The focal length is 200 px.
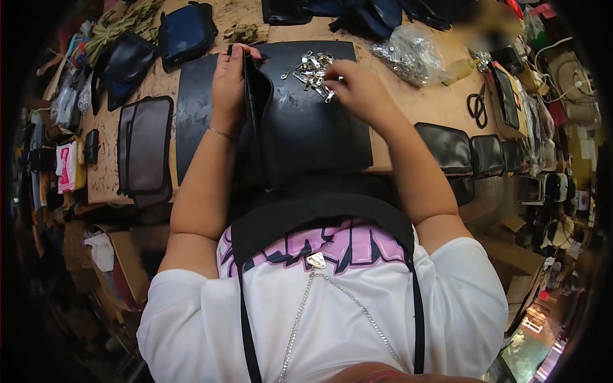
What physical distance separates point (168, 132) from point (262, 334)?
437mm

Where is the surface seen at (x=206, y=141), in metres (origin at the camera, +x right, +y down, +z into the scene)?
(-0.157, -0.071, 0.256)

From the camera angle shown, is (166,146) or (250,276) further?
(166,146)

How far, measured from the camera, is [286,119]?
1.173ft

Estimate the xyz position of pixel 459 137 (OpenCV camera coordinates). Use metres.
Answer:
(0.408, -0.142, 0.416)

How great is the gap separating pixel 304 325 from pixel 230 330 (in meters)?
0.072

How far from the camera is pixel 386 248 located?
203 mm

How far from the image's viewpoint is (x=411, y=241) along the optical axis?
218 mm

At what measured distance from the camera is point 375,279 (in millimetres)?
174

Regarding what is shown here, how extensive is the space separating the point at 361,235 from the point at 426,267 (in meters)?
0.093

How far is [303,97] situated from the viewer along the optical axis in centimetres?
35.6

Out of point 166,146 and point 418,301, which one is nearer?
point 418,301

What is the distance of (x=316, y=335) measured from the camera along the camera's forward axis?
0.481 feet

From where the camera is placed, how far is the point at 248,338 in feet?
0.446

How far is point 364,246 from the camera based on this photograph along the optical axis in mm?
203

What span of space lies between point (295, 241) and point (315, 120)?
0.814ft

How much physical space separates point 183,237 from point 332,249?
226mm

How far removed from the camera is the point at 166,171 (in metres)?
0.352

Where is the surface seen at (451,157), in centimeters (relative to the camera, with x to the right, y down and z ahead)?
(35.8, -8.1, 40.9)

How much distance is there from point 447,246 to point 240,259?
0.256 meters

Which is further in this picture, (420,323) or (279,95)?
(279,95)
